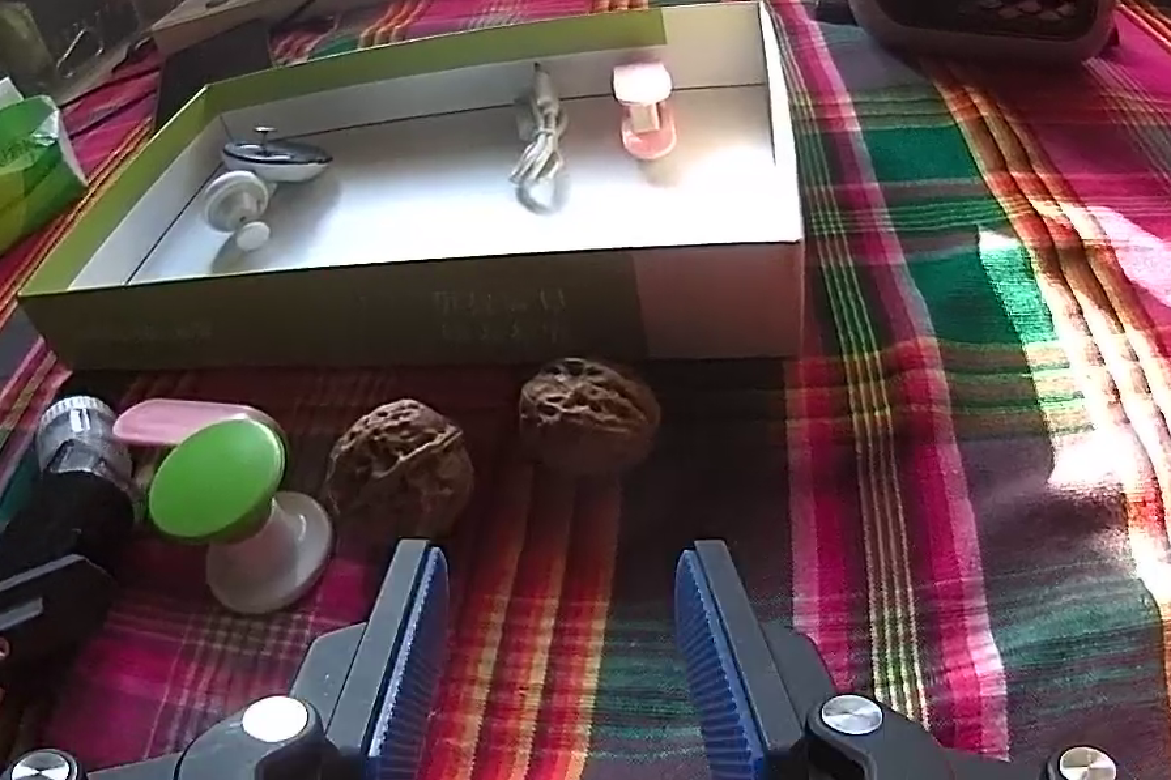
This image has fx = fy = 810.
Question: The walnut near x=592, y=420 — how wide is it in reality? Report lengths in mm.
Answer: Somewhere near 29 millimetres.

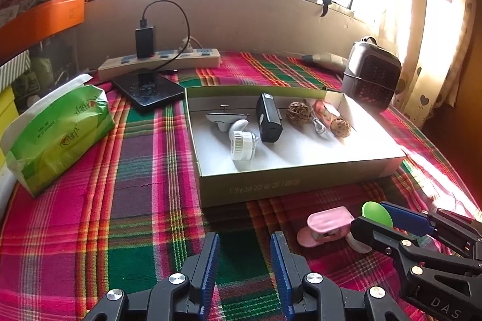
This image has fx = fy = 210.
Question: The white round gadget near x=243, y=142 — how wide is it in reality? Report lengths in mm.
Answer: Somewhere near 23 millimetres.

